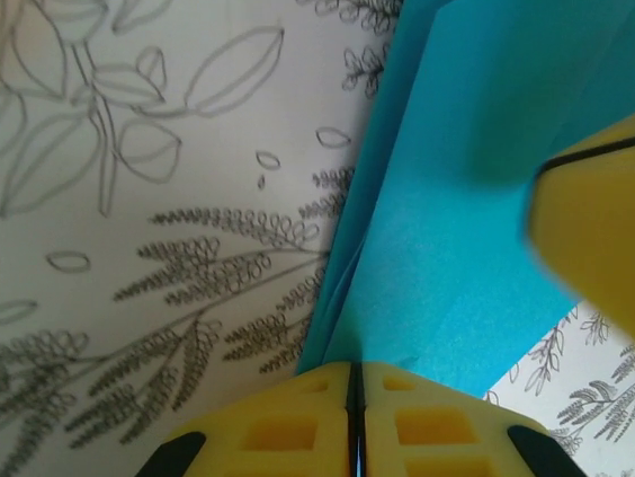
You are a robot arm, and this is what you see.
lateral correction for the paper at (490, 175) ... right
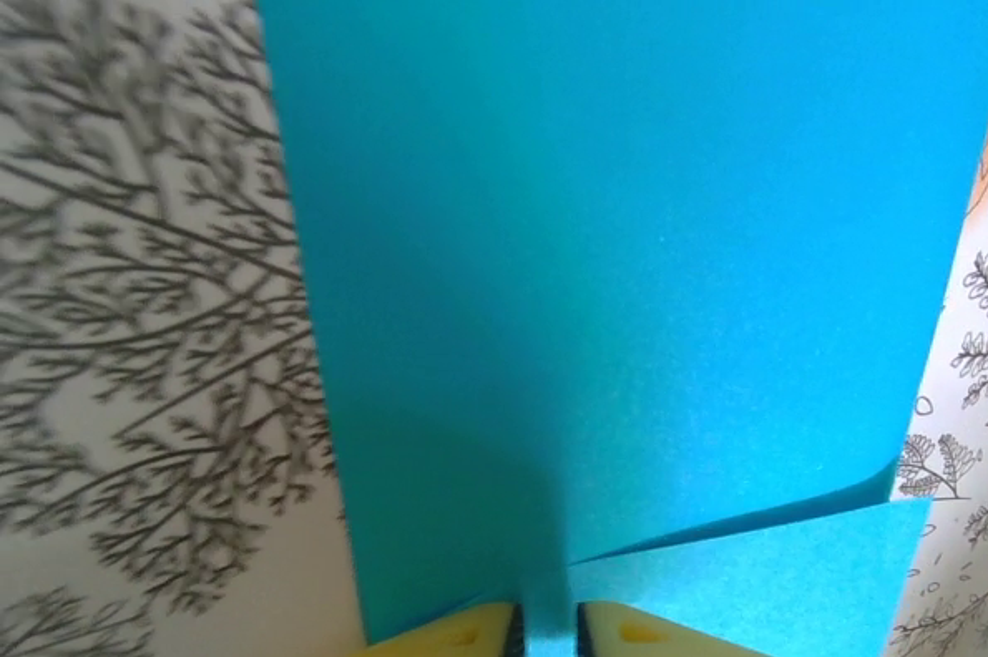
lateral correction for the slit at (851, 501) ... right
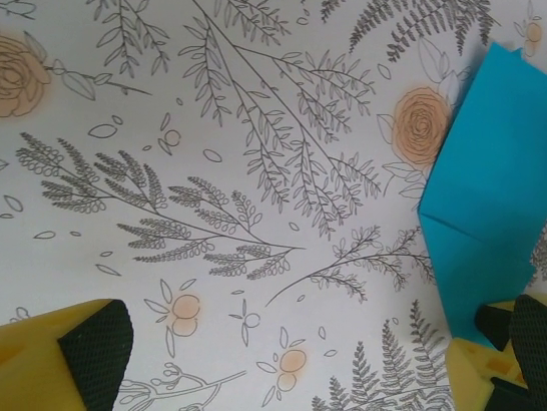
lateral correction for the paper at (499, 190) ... right
